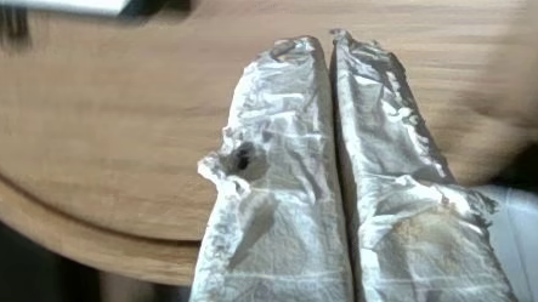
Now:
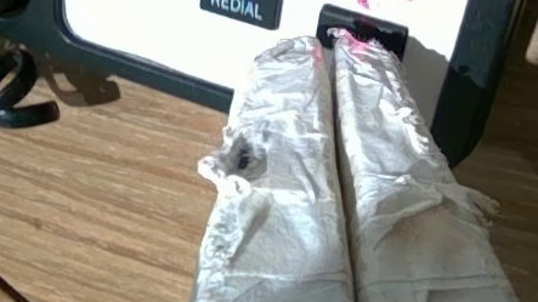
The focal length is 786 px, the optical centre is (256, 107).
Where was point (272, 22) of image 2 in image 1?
out of view
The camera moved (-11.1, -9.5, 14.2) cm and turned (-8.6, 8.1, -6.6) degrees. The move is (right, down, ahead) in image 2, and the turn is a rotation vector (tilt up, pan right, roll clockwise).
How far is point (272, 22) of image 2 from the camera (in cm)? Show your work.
In image 1: out of view, so can't triangulate
Depth ≈ 12.5 cm
